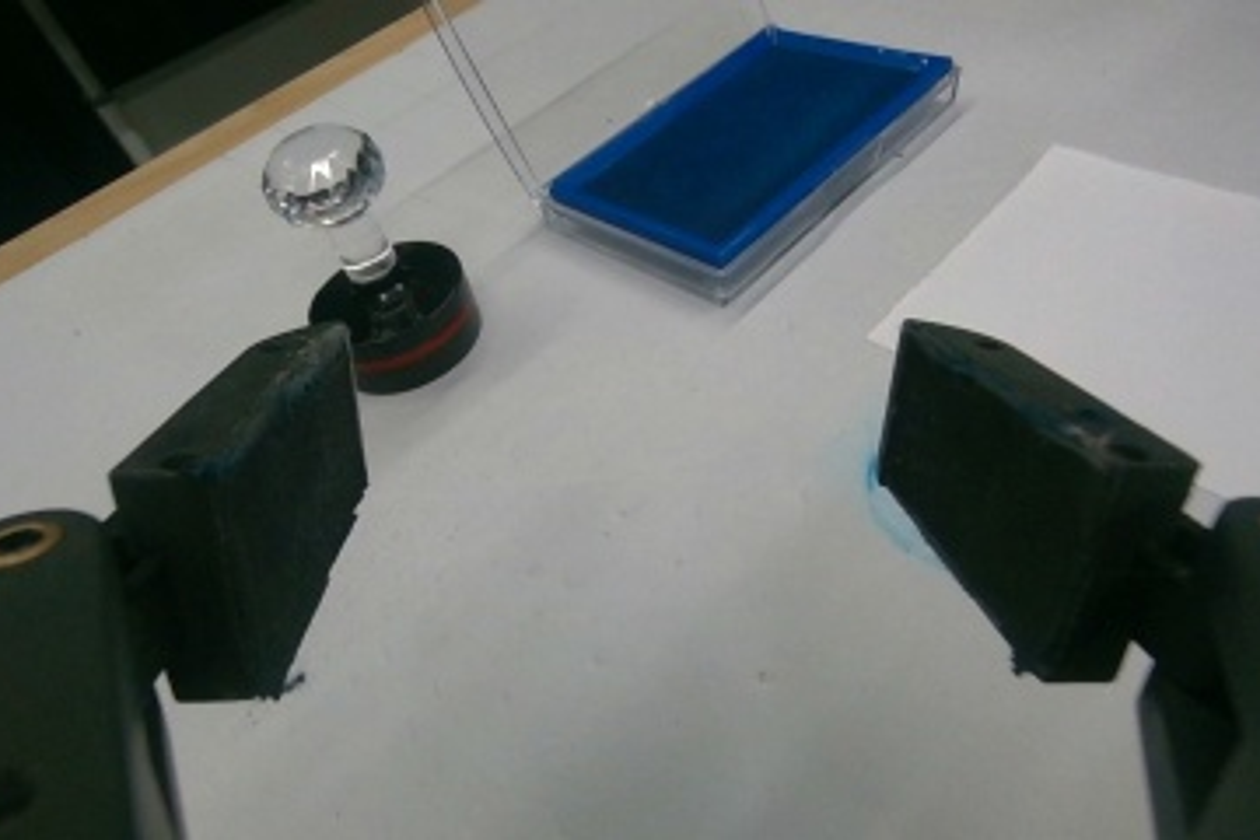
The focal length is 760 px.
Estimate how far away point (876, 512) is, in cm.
18.2
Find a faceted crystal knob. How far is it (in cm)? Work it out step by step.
Pixel: (323, 166)
Edges: (318, 226), (379, 154)
Span in pixels = sqrt((379 - 318)**2 + (226 - 154)**2) = 94 px
Actual span ~ 2.7 cm
Depth = focal length * actual span / span in pixels = 760 * 2.7 / 94 = 21.8 cm
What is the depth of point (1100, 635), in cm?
7.8
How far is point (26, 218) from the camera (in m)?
1.437
